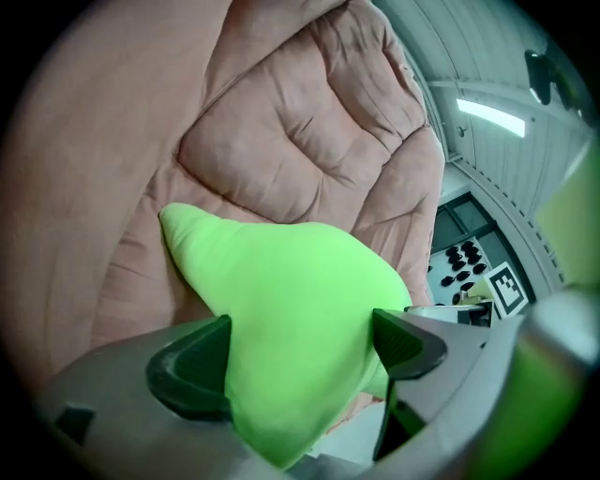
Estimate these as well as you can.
Q1. what is distance of the spot at <430, 236> to the camera
In meters, please.
A1. 0.288 metres

Q2. Please tell me the depth of the spot at <307, 188> as seen from the camera. In meters, please.
A2. 0.257 metres

Q3. which is deeper the spot at <316, 139> or the spot at <421, 264>
A3. the spot at <421, 264>

Q4. Using depth, how far is the spot at <310, 164> from the spot at <294, 202>? In meters, please.
A4. 0.084 metres

Q5. What's the spatial distance between the spot at <430, 236> and the spot at <316, 139>? In meters, please.
A5. 0.355 metres

Q6. The spot at <294, 202> — depth? In meters, please.
A6. 0.249 metres

Q7. Depth estimate for the spot at <310, 164>, please. In meters, please.
A7. 0.254 metres

Q8. does the spot at <307, 176> sit further than 0.42 metres away from the lens
Yes or no?
A8. no

